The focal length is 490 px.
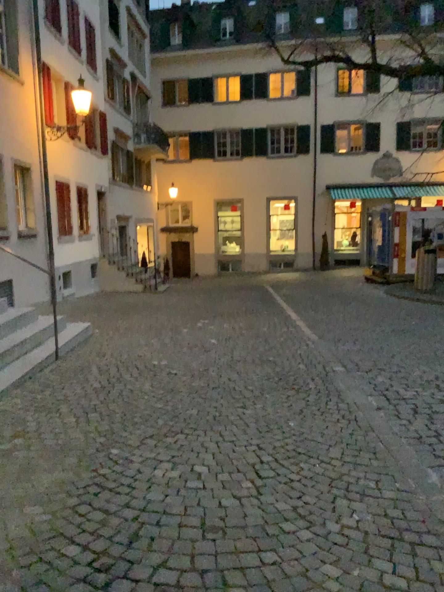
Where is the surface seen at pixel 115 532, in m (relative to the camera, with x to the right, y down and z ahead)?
(-0.51, 1.17, 2.38)

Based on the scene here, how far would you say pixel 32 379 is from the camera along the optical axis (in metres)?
4.84

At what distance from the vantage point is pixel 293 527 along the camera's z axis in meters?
2.51

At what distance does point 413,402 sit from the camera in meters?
4.42

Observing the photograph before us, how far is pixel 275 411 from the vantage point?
4.22m

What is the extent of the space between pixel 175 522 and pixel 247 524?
1.19 ft

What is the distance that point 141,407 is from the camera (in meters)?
4.24

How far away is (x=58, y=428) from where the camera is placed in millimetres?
3701

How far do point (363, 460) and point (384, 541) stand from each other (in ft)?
3.00

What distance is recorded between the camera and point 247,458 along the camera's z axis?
3.29m

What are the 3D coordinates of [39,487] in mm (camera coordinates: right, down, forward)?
(-1027, 1121, 2783)

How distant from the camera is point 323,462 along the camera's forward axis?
10.8ft

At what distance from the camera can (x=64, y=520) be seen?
2461 millimetres

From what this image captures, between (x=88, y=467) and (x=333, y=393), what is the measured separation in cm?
252

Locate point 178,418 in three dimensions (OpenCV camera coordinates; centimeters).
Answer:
(-35, 105, 399)
